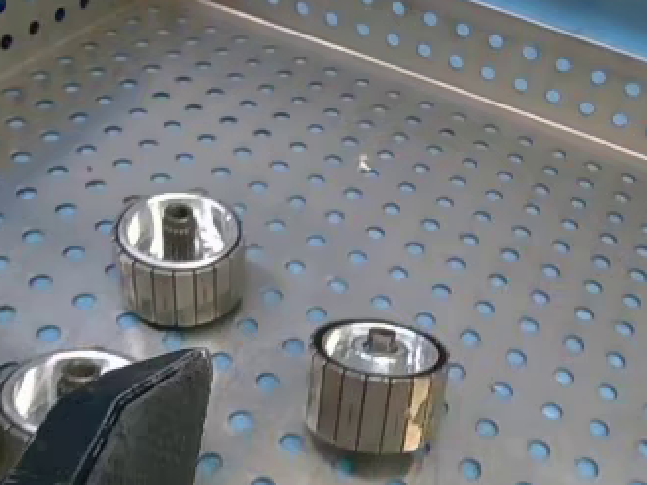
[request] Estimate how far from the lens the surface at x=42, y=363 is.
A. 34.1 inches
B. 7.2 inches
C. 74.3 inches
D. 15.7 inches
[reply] B
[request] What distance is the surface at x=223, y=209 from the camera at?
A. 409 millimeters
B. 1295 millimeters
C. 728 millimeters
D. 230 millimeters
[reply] D
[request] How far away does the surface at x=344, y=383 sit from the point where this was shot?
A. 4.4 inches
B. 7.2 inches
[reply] B
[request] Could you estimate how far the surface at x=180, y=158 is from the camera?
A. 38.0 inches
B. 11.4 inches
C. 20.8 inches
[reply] B
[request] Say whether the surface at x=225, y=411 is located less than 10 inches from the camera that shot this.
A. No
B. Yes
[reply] B
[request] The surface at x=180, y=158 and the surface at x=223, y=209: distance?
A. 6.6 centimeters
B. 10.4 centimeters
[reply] A
